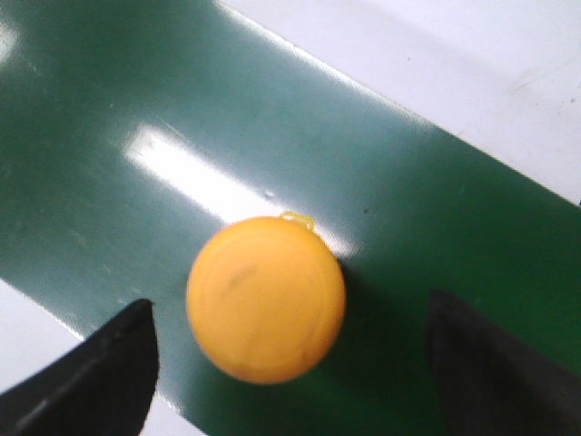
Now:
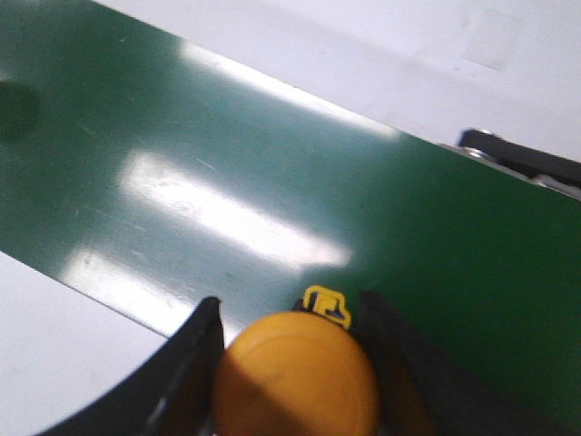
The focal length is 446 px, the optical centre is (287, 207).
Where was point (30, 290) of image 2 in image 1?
[18, 300]
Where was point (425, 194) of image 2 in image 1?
[558, 269]
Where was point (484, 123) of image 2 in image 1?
out of view
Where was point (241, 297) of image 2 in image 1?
hidden
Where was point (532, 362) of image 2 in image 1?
out of view
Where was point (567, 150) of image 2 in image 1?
out of view
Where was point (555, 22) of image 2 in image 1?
out of view
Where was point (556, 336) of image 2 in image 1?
out of view
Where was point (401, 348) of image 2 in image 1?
on the gripper
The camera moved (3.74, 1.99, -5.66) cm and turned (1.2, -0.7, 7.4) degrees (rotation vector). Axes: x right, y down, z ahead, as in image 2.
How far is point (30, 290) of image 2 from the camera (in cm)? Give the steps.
Same point in image 1: (18, 300)
Lens distortion: small
Corrected for the turn = (18, 300) rotated by (-1.2, 0.7, -7.4) degrees = (39, 343)
Disparity in y = 343 - 290 = 53 px
Pixels from centre = 343 - 207 = 136 px
Depth = (focal length * move down - pixels from centre * move ahead) / disparity = (446 * 1.99 - 136 * (-5.66)) / 53 = (887.54 - (-769.76)) / 53 = 1657.3 / 53 = 31.3 cm
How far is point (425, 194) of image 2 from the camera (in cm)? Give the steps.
Same point in image 1: (558, 269)
Lens distortion: small
Corrected for the turn = (558, 269) rotated by (-1.2, 0.7, -7.4) degrees = (573, 243)
Disparity in x = 573 - 425 = 148 px
Pixels from centre = 573 - 287 = 286 px
Depth = (focal length * move right - pixels from centre * move ahead) / disparity = (446 * 3.74 - 286 * (-5.66)) / 148 = (1668.04 - (-1618.76)) / 148 = 3286.8 / 148 = 22.2 cm
